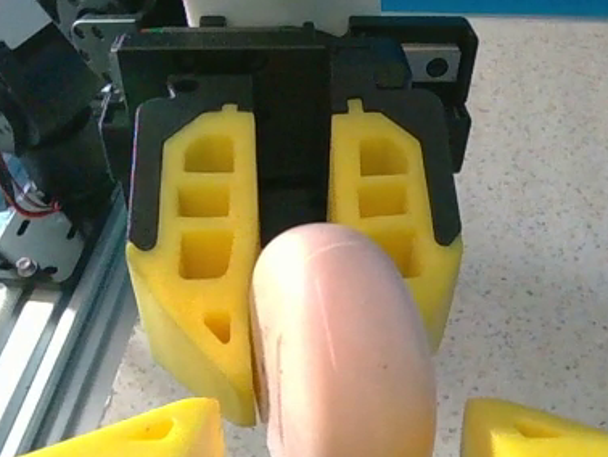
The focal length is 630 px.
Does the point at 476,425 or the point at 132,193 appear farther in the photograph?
the point at 132,193

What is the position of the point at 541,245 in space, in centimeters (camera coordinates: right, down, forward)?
(16.4, 1.2, 42.8)

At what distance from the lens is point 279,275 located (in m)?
0.100

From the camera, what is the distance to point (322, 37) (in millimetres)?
156

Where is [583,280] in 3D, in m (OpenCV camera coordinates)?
(0.184, 0.034, 0.408)

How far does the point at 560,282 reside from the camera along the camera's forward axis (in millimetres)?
409

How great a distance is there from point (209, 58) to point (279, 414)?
8.9cm

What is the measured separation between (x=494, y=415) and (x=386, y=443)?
15 mm

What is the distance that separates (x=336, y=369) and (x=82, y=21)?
9.15 inches

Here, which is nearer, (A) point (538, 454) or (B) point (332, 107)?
(A) point (538, 454)

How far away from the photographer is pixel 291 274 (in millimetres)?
97

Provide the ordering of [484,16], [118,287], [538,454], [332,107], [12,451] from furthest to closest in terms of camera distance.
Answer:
[484,16] > [118,287] > [12,451] > [332,107] > [538,454]

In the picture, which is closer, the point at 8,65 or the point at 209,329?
the point at 209,329

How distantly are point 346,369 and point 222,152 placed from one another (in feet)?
0.219

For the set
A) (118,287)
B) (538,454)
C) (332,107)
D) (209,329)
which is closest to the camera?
(538,454)

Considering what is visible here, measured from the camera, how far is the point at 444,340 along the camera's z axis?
39.3 cm

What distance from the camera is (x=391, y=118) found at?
140 mm

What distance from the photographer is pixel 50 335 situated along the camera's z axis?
42.6 centimetres

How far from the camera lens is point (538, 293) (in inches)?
15.98

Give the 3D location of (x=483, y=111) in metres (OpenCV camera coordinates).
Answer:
(0.150, -0.097, 0.516)

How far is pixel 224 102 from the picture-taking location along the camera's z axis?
0.466ft

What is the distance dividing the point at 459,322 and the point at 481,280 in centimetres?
3.6
